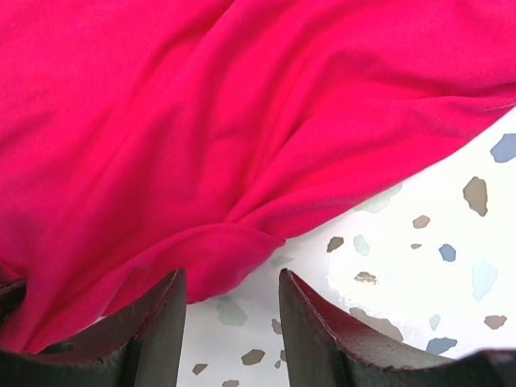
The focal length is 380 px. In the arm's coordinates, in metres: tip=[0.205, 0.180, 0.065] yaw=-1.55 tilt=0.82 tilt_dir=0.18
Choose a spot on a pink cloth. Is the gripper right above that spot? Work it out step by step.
Pink cloth: pixel (338, 105)
Where the gripper would land: (243, 267)
Offset right in the picture ≈ 0.044 m
Offset up in the picture ≈ 0.076 m
Picture right, in the arm's axes = (cos(yaw), sin(yaw)) = (cos(-1.55), sin(-1.55)) = (0.021, -1.000)
Picture up, in the arm's axes = (-sin(yaw), cos(yaw)) = (1.000, 0.021)
Move = offset right × picture right + offset up × picture up = 0.044 × (0.021, -1.000) + 0.076 × (1.000, 0.021) = (0.077, -0.042) m
New position = tip + move = (0.205, 0.180) + (0.077, -0.042) = (0.282, 0.138) m
Distance to move = √(0.077² + (-0.042)²) = 0.088 m
Lined up (within 0.02 m)? 0.088 ≥ 0.02, so no
